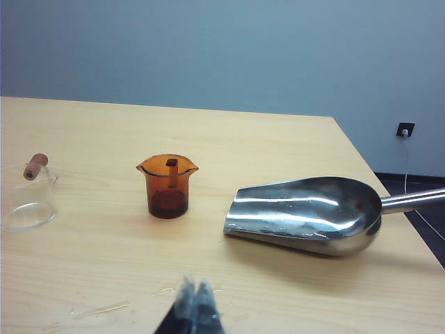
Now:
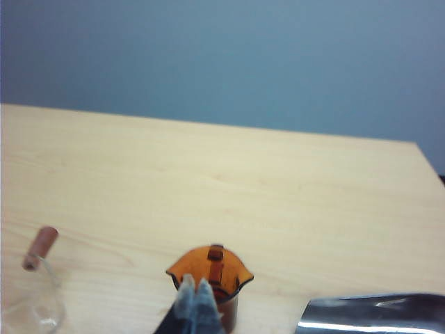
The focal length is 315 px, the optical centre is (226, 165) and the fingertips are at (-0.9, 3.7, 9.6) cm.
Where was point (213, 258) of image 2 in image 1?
[171, 164]
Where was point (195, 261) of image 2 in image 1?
[157, 166]
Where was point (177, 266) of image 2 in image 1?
[145, 163]
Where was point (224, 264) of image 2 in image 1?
[178, 166]
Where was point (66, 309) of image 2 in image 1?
[58, 207]
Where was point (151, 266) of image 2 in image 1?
[123, 186]
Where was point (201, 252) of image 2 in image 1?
[161, 159]
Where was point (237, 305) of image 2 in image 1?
[188, 188]
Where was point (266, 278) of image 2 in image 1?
[211, 188]
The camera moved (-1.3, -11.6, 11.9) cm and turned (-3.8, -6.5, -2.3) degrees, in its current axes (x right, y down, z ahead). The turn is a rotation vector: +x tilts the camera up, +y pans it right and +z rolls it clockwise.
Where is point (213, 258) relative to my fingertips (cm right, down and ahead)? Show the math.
In image 1: (171, 164)
Lens distortion: small
Corrected for the turn = (171, 164) rotated by (3.8, 6.5, 2.3) degrees = (208, 142)
Parallax in y = 142 - 258 = -116 px
Pixels from centre = 142 - 165 = -23 px
Depth = (focal length · move down - pixels from centre · move ahead) / parallax = (315 · (-11.6) - (-23) · 11.9) / (-116) = (-3654 - (-273.7)) / (-116) = -3380.3 / (-116) = 29.1 cm
Right of the camera = (x - centre x) · depth / focal length = (213 - 226) · 29.1 / 315 = -1.2 cm
Down from the camera = (y - centre y) · depth / focal length = (258 - 165) · 29.1 / 315 = 8.6 cm
From the fingertips = (right, down, depth) - fingertips = (-1.2, 8.6, 29.1) - (-0.9, 3.7, 9.6) = (-0.3, 4.9, 19.5) cm
Would the fingertips close on that exact spot? no
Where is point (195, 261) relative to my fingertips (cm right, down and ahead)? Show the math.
In image 1: (157, 166)
Lens distortion: small
Corrected for the turn = (157, 166) rotated by (3.8, 6.5, 2.3) degrees = (194, 143)
Parallax in y = 143 - 261 = -118 px
Pixels from centre = 143 - 165 = -22 px
Depth = (focal length · move down - pixels from centre · move ahead) / parallax = (315 · (-11.6) - (-22) · 11.9) / (-118) = (-3654 - (-261.8)) / (-118) = -3392.2 / (-118) = 28.7 cm
Right of the camera = (x - centre x) · depth / focal length = (195 - 226) · 28.7 / 315 = -2.8 cm
Down from the camera = (y - centre y) · depth / focal length = (261 - 165) · 28.7 / 315 = 8.7 cm
From the fingertips = (right, down, depth) - fingertips = (-2.8, 8.7, 28.7) - (-0.9, 3.7, 9.6) = (-1.9, 5.0, 19.1) cm
Would the fingertips close on that exact spot? no
